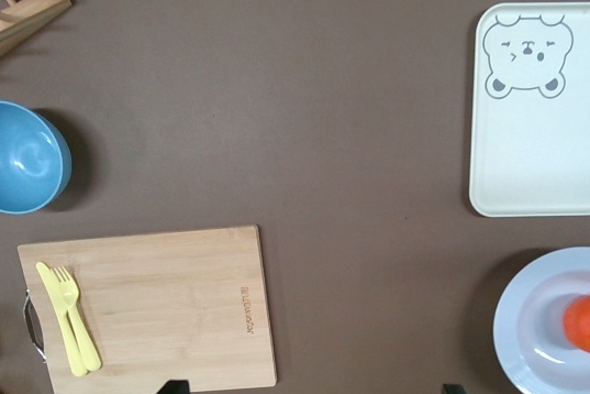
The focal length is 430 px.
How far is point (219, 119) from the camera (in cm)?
55.6
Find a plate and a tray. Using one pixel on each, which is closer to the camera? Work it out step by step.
Plate: at (570, 380), depth ≈ 63.4 cm
Tray: at (582, 85), depth ≈ 54.9 cm
Depths: 54.9 < 63.4
Closer to the camera: tray
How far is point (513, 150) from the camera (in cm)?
56.7
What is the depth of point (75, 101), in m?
0.55
